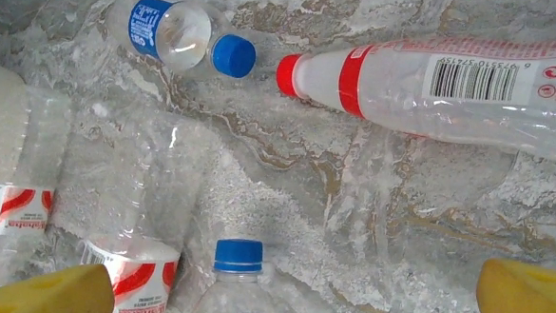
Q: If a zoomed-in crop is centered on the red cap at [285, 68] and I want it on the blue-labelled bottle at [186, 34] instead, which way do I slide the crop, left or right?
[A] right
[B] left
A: [B] left
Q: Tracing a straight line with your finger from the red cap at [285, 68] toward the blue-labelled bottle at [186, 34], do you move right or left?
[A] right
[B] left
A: [B] left
